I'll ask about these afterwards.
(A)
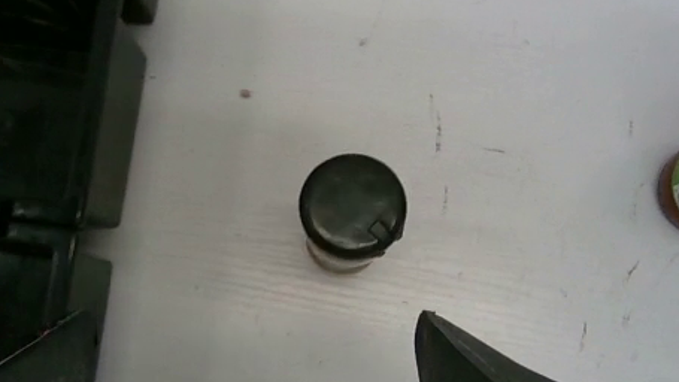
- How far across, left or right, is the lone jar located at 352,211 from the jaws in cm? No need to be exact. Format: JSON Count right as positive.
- {"right_cm": 3}
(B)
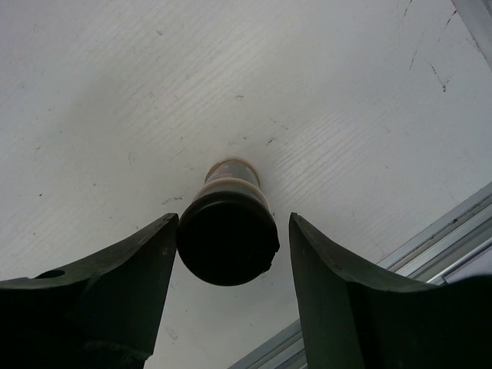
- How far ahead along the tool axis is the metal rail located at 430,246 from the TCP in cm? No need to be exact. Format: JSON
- {"value_cm": 3}
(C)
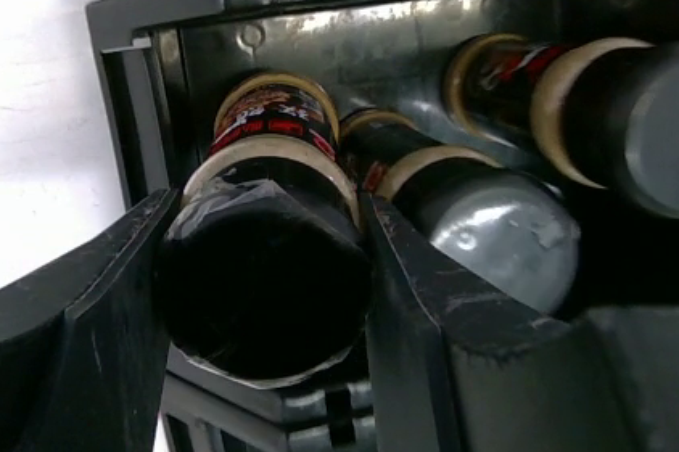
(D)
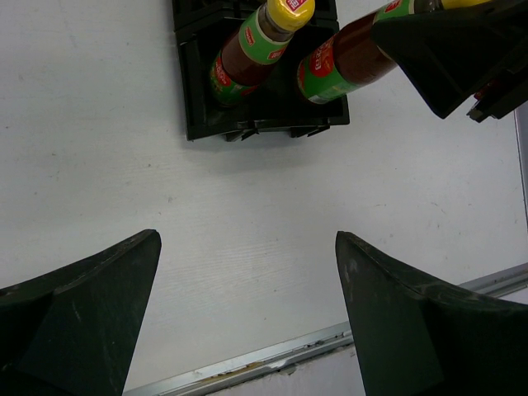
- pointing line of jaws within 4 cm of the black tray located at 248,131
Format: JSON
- {"value": false}
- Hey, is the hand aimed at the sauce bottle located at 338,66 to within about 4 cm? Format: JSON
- {"value": false}
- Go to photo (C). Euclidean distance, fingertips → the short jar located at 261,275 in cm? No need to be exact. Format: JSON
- {"value_cm": 4}
